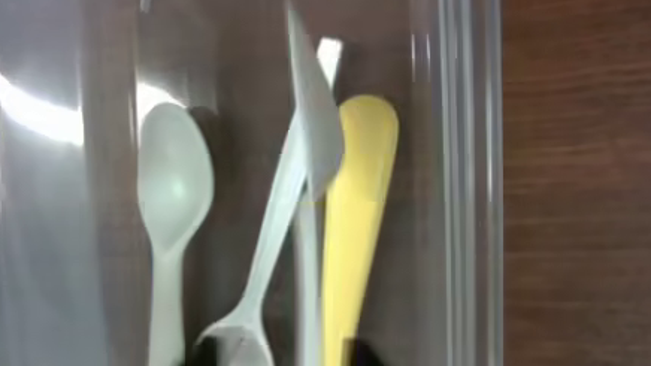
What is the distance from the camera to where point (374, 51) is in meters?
0.176

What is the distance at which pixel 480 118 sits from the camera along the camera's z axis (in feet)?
0.565

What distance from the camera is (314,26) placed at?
0.586 ft

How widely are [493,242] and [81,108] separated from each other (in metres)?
0.170

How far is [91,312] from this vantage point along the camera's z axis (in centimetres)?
20.2

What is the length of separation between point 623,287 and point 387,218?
0.080 metres

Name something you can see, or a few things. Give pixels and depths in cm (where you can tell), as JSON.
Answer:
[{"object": "shorter white spoon", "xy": [172, 184], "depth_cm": 18.0}, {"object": "thin white plastic spoon", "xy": [303, 81]}, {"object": "yellow plastic spoon", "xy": [359, 215], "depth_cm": 16.8}]

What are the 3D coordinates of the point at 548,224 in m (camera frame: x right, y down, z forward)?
(0.075, 0.014, 0.171)

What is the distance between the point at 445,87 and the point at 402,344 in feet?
0.307

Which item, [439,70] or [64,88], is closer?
[439,70]

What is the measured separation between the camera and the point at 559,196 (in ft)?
0.557

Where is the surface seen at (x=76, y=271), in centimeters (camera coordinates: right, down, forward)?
(-10.8, 3.8, 20.1)

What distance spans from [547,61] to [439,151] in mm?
45

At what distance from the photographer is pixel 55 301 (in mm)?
205

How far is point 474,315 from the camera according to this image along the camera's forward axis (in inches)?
6.96

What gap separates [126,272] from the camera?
19.6 cm
